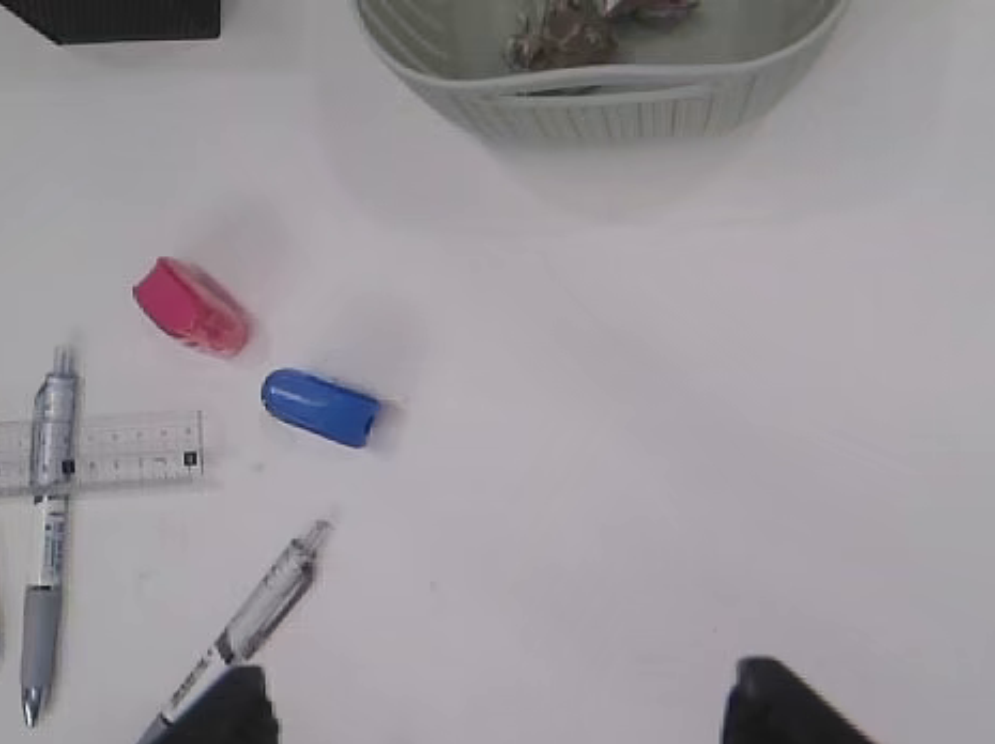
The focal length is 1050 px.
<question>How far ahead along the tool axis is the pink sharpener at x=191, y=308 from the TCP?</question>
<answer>Approx. 271 millimeters</answer>
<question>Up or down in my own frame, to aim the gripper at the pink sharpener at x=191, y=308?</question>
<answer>Down</answer>
